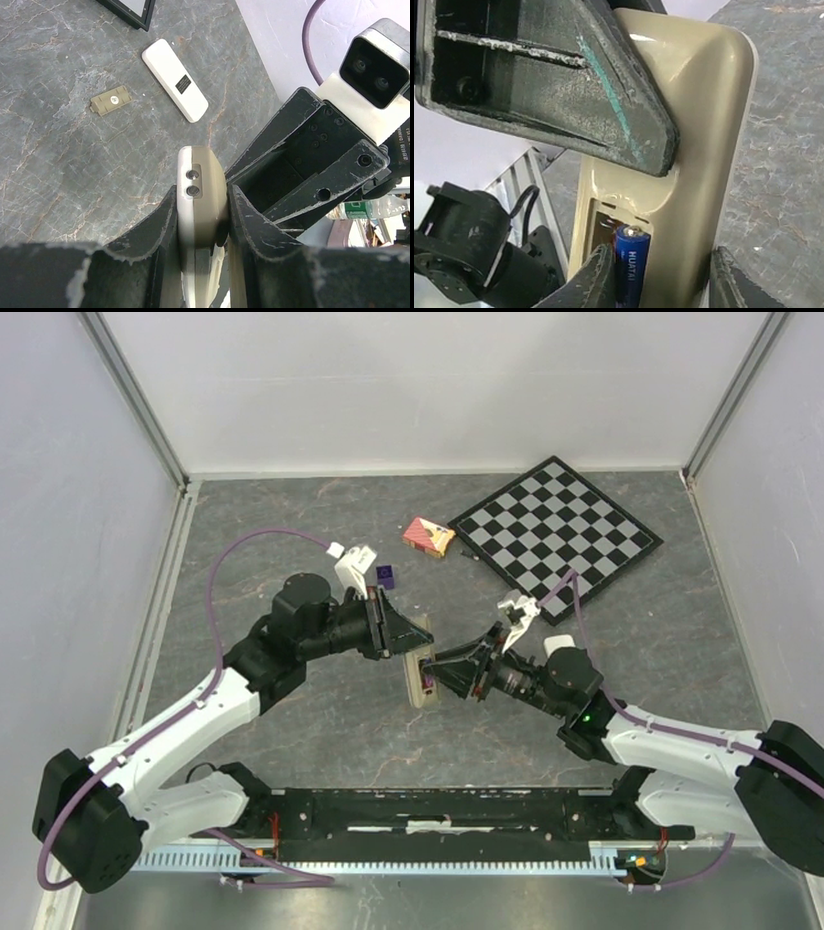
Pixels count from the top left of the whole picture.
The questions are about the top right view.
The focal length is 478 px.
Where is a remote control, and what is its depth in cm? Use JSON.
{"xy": [706, 101], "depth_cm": 12.2}
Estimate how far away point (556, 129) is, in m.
0.14
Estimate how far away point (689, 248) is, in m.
0.14
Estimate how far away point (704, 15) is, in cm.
73.1
